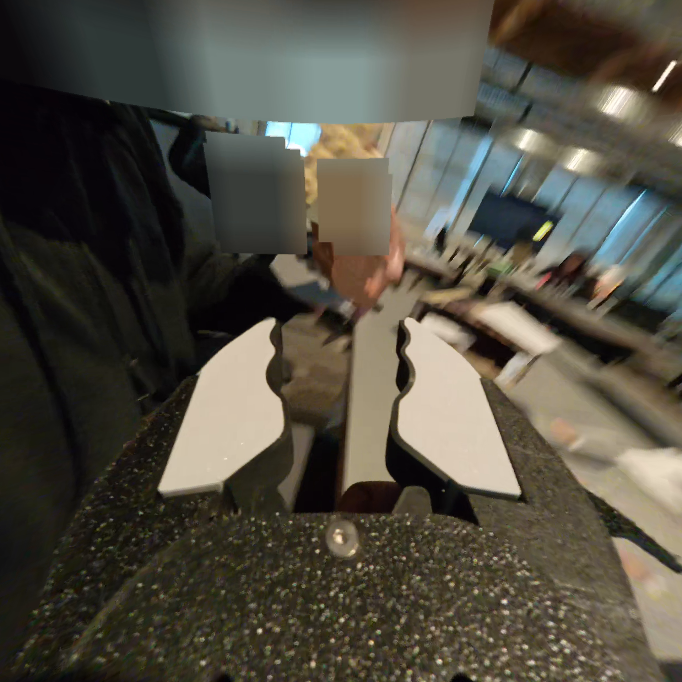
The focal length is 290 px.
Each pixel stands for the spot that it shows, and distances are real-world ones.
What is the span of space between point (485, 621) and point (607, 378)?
3.392ft

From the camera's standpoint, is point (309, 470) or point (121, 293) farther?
point (309, 470)

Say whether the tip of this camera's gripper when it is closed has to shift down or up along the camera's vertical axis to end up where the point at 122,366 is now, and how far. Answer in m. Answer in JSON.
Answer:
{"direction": "down", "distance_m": 0.027}

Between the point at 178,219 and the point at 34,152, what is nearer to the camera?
the point at 34,152

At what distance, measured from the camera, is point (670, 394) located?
3587mm

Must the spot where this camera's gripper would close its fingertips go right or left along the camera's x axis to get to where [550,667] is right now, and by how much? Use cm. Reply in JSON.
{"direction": "right", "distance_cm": 2.8}

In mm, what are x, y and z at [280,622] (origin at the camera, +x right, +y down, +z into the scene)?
(-9, 40, 41)

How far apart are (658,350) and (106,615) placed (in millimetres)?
3215

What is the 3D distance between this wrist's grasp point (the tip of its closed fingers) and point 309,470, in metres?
0.273

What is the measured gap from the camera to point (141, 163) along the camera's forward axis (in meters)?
0.216

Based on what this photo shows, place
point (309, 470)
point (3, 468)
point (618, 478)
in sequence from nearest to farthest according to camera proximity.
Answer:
point (3, 468) < point (309, 470) < point (618, 478)

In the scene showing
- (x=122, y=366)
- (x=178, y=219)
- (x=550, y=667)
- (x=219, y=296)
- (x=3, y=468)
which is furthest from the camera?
(x=219, y=296)

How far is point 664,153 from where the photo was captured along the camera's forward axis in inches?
162.80

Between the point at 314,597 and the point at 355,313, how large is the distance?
186mm

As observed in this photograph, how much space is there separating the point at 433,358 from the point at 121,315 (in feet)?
0.690

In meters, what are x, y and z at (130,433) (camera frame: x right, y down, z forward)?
(-0.142, 0.062, 0.193)

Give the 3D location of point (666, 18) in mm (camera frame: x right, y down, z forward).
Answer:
(2144, -2123, 1883)

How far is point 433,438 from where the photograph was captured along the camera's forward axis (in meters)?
0.072

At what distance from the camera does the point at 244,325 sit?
315 mm

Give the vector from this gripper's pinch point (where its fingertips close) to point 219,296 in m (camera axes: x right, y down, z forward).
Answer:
(-0.137, -0.041, 0.179)

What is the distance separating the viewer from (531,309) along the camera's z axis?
10.258 feet

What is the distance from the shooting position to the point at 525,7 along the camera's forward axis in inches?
117.41

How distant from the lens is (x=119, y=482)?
0.200 feet

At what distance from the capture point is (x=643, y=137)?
396.4 centimetres

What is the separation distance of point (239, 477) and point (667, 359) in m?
6.809

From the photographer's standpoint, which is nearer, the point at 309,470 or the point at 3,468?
the point at 3,468

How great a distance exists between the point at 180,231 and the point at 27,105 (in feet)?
0.437
